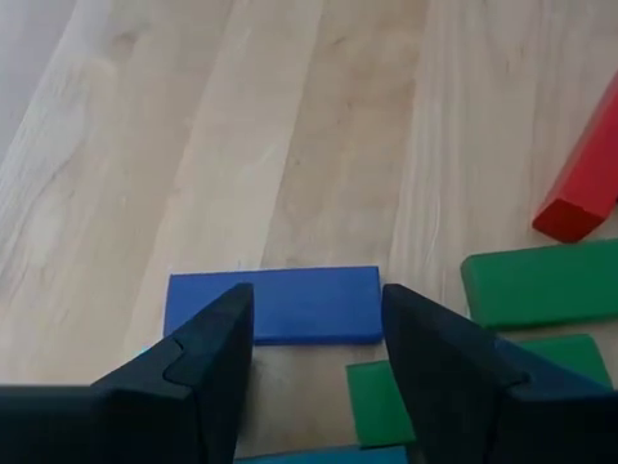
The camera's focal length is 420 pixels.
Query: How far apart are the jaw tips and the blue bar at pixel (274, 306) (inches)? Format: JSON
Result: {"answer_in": 1.4}
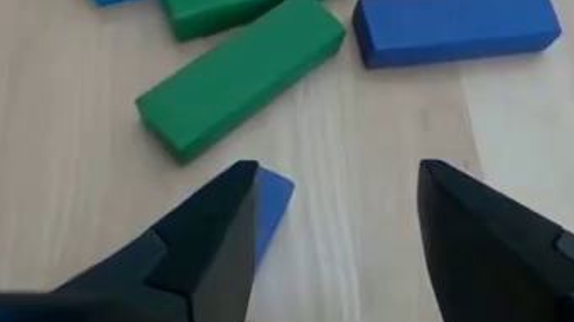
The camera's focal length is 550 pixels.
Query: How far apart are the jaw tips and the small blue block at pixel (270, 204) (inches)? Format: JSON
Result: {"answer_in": 2.6}
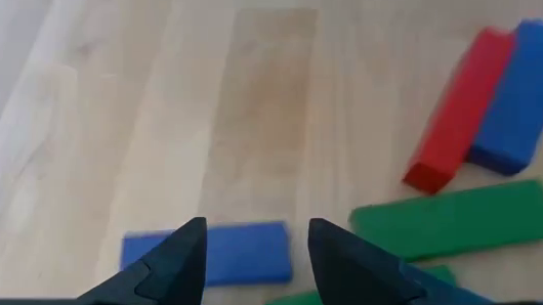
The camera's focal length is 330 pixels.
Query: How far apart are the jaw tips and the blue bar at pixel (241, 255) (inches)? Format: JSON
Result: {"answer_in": 1.4}
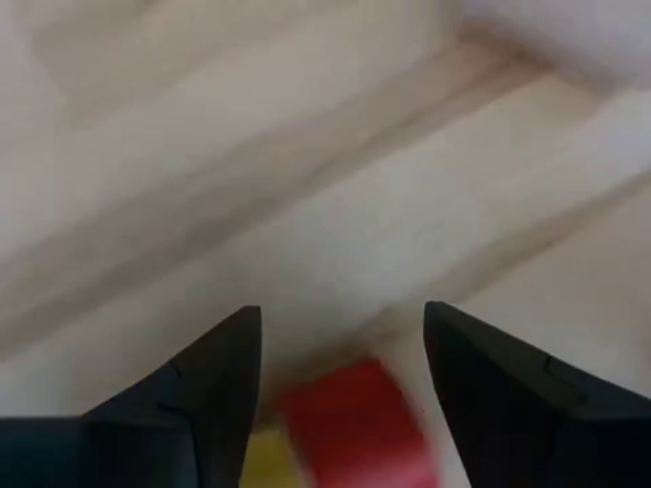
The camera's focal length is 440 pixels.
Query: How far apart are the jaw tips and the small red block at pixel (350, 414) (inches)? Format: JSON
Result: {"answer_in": 0.8}
